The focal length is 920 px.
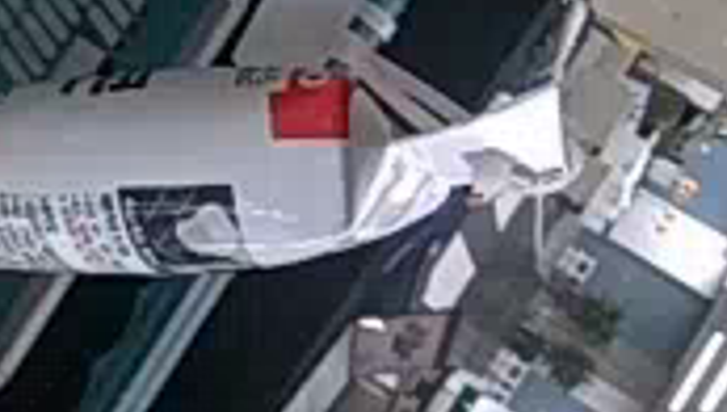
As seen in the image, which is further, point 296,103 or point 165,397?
point 165,397

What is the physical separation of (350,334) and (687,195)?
13.709 ft

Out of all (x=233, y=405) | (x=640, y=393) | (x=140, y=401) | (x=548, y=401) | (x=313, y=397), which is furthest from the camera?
(x=548, y=401)

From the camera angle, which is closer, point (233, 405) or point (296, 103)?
point (296, 103)

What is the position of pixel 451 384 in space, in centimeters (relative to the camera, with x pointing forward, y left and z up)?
(713.1, -68.9, -139.2)

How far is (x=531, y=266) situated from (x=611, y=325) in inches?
25.29

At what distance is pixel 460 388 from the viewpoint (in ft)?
23.322

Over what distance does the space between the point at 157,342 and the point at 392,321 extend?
59.07 inches

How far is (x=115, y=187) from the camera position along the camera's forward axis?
106 mm

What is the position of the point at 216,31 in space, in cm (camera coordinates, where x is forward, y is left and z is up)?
(37.8, 6.1, 7.3)

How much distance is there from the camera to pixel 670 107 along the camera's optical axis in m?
5.218

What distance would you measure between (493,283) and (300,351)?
4.821 m

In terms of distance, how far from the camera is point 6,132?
110 millimetres

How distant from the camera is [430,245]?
5.875 feet

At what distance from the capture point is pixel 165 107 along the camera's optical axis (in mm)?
104

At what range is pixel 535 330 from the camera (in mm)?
6117

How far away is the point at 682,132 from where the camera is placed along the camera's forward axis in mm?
5224
